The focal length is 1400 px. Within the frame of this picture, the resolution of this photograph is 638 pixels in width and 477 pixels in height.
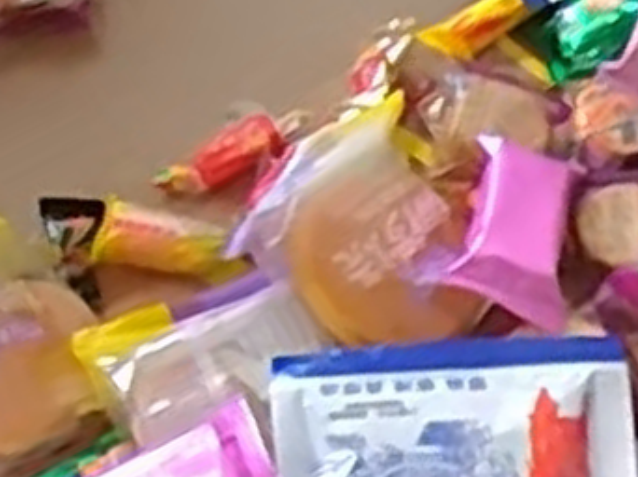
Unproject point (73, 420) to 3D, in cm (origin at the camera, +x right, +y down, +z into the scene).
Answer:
(-8.6, 6.4, 50.6)

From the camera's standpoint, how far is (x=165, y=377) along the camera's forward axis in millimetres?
506

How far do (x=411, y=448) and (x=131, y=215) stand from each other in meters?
0.170

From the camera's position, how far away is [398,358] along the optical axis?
18.56 inches

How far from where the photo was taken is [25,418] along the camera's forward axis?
49.6cm

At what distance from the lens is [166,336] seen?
1.682 feet

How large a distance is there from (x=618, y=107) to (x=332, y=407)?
0.596ft

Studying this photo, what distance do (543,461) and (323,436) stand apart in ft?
0.235

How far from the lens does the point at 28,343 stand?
0.506m

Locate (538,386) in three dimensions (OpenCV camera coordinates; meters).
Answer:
(0.072, 0.049, 0.456)

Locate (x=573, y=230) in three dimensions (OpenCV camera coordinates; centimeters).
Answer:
(9.5, -0.3, 51.9)

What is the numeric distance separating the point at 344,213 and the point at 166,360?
0.083 meters

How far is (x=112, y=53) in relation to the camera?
0.749 m

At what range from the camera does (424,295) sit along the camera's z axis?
49.0cm

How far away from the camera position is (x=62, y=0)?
63.6 cm

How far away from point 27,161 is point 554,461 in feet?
1.391

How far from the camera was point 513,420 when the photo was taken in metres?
0.448
